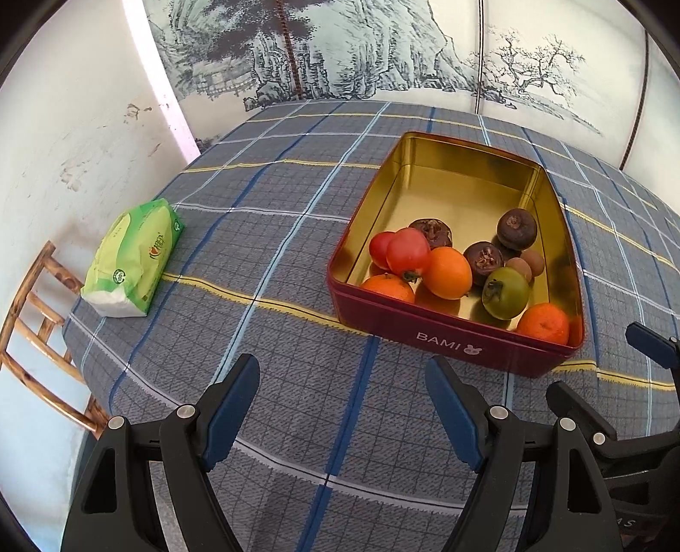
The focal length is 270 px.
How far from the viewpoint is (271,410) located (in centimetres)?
15.7

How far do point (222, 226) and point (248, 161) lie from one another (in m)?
0.159

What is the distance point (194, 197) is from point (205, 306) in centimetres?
21.2

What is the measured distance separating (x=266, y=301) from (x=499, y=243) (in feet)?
0.726

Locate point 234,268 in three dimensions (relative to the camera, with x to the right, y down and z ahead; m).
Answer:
(-0.101, -0.007, 0.239)

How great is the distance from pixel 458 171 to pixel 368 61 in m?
0.484

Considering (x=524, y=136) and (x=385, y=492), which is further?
(x=524, y=136)

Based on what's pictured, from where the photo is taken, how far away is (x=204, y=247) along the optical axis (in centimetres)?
26.4

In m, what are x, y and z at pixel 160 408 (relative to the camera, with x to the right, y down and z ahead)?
(-0.143, 0.103, 0.154)

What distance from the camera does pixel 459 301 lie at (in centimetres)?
19.1

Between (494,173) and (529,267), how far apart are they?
153mm

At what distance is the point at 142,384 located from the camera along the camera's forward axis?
164 mm

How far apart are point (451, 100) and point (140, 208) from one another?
71.6 centimetres

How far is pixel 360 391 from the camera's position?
16.1cm

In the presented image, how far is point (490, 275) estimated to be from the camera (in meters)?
0.170

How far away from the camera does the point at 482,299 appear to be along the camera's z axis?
17.2 cm

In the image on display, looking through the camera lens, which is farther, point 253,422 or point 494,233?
point 494,233

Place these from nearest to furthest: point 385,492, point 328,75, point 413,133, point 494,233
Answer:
point 385,492 → point 494,233 → point 413,133 → point 328,75

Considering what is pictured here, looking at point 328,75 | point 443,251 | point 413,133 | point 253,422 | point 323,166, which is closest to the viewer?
point 253,422

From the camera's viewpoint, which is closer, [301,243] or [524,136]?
[301,243]

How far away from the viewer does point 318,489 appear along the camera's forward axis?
121 mm

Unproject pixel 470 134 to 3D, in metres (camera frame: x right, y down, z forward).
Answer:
(0.227, -0.252, 0.375)

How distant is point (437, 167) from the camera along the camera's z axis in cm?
29.7
